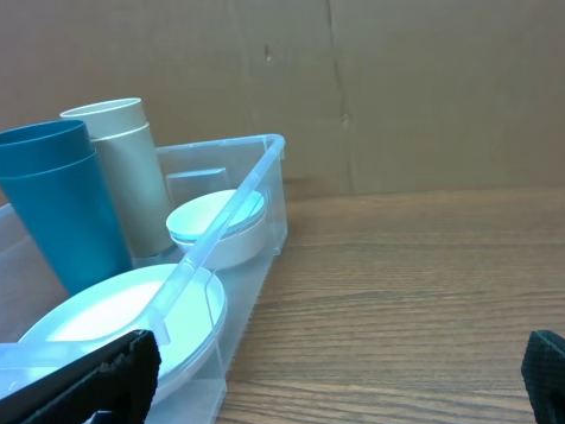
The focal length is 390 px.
> Am I, at my fingertips, closer than 50 cm to the container located at 0,366? True or false?
True
> Am I, at my fingertips, closer than 81 cm to the dark blue cup located at 32,149? True or false?
True
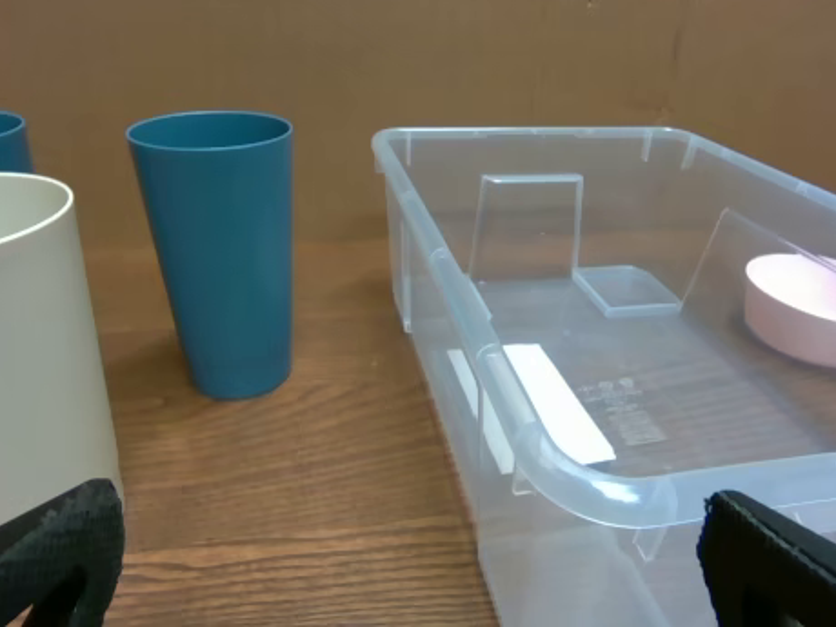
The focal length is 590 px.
> Am I, at my fingertips, closer than 48 cm to the small round pink bowl located at 820,318? True or false?
True
